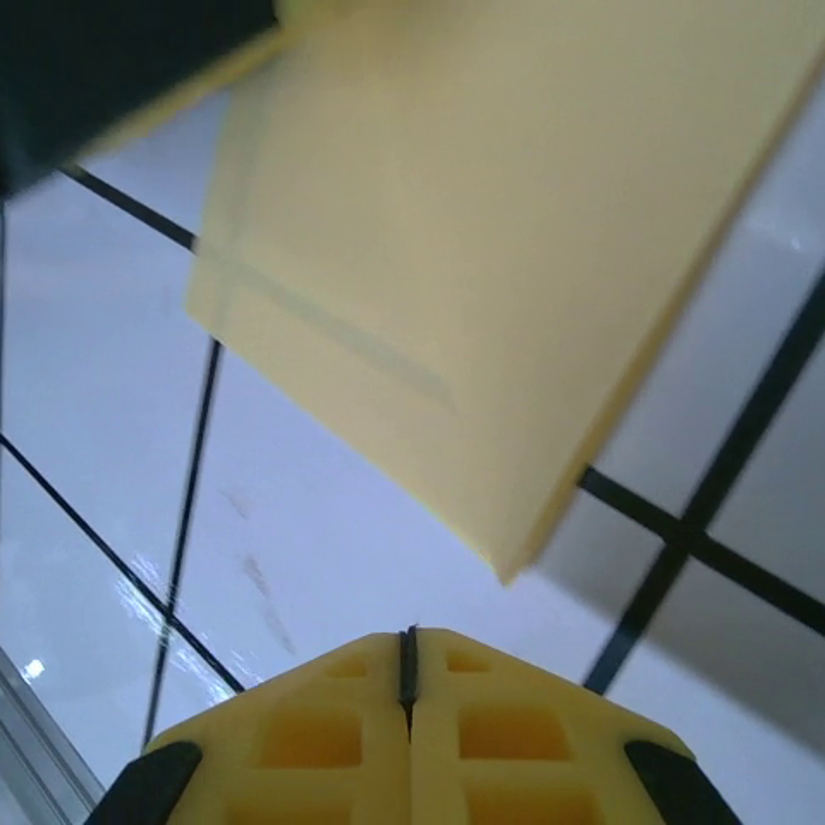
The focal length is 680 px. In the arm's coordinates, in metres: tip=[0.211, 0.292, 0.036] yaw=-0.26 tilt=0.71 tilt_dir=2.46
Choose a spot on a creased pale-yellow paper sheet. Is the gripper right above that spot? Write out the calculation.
Creased pale-yellow paper sheet: at (473, 198)
Going straight down, the gripper lands at: (508, 597)
Offset right in the image ~ -0.006 m
Offset up in the image ~ 0.065 m
Image right, in the arm's axes = (cos(yaw), sin(yaw)) = (cos(-0.26), sin(-0.26)) = (0.966, -0.257)
Image up, in the arm's axes = (-sin(yaw), cos(yaw)) = (0.257, 0.966)
Move = offset right * image right + offset up * image up = -0.006 * (0.966, -0.257) + 0.065 * (0.257, 0.966) = (0.011, 0.064) m
Goal = tip + move = (0.211, 0.292) + (0.011, 0.064) = (0.222, 0.356) m
Length of the move = sqrt(0.011**2 + 0.064**2) = 0.065 m
Lined up (within 0.02 m)? 0.065 >= 0.02, so no
